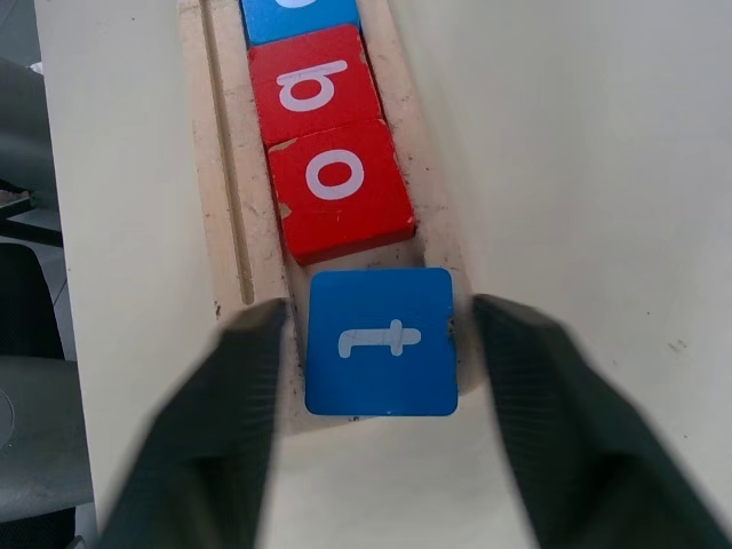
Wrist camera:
**Determine whether the surface at (340, 309) is located at a distance greater than 2.5 inches from the camera. Answer yes or no.**
Yes

**Measure the straight-line distance from the surface at (412, 122) to the surface at (117, 189). Roughly is fine.**
Roughly 4 inches

**Depth to the surface at (367, 300), please. Roughly is fine.**
Roughly 4 inches

**Could you estimate how far the surface at (117, 189) is from the camera? Roughly is fine.**
Roughly 5 inches

**What's the camera depth reading for the surface at (285, 248)? Roughly is fine.**
Roughly 5 inches

**Using depth, how far is the surface at (567, 21) from the surface at (340, 309)? Roughly is fine.**
Roughly 5 inches

**From where this photo was taken, how far away is the surface at (412, 122)? Roughly is fine.**
Roughly 5 inches

